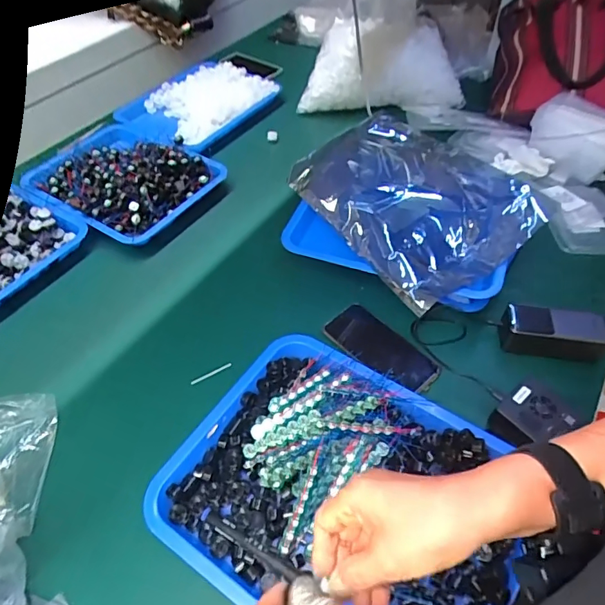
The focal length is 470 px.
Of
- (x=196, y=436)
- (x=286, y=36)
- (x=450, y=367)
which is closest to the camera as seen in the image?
(x=196, y=436)

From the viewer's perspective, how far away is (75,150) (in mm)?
897

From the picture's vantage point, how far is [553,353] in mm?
649

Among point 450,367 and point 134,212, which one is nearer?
point 450,367

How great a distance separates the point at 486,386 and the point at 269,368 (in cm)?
28.8

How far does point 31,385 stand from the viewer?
2.630ft

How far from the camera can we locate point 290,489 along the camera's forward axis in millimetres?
525

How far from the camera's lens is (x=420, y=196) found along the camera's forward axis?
0.705 metres

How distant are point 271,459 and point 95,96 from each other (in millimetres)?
708

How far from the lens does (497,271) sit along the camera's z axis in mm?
649

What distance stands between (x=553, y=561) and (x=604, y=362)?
42.2 cm

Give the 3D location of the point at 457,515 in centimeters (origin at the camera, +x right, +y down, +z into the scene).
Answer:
(9.7, 13.3, 29.1)

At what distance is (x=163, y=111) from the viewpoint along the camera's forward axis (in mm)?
1018

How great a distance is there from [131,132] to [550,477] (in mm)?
901

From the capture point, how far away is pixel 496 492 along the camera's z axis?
295 mm

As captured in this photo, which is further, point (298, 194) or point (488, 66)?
point (488, 66)

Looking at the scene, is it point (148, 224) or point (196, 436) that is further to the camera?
point (148, 224)

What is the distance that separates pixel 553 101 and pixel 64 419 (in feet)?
3.106

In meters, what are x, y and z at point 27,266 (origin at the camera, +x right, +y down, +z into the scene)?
(-0.437, -0.057, 0.742)

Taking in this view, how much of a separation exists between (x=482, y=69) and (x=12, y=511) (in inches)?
43.29

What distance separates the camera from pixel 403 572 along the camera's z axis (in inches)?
11.40

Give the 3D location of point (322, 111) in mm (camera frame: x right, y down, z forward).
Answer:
(42, -400, 976)

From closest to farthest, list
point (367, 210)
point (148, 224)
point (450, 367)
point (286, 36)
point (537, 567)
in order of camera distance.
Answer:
point (537, 567) < point (450, 367) < point (367, 210) < point (148, 224) < point (286, 36)
